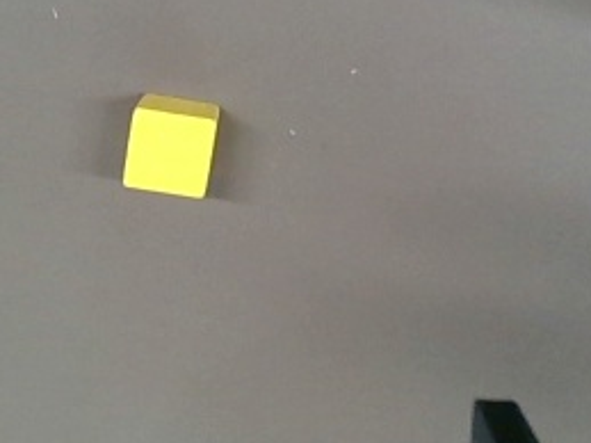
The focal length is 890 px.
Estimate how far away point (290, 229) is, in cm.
58.9
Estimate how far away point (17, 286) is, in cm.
59.4
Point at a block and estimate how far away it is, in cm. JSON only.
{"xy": [169, 147], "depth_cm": 52.7}
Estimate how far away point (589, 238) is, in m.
0.593
